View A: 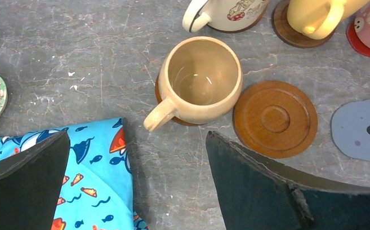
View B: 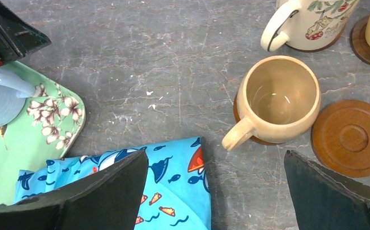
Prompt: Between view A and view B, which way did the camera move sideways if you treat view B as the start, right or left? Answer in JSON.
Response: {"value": "right"}

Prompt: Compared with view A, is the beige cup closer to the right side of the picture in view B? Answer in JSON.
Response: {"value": "yes"}

